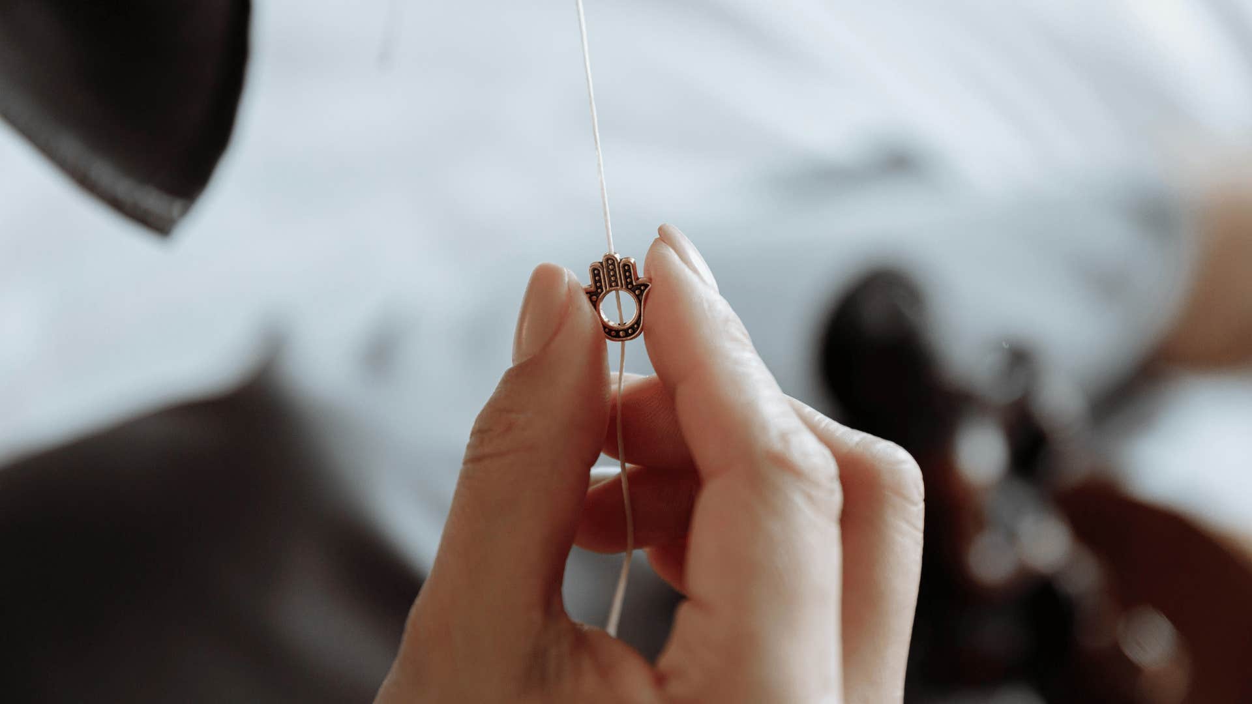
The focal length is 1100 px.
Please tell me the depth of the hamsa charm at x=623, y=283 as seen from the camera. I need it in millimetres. ~147 millimetres
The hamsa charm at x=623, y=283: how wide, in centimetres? ~0.9 centimetres
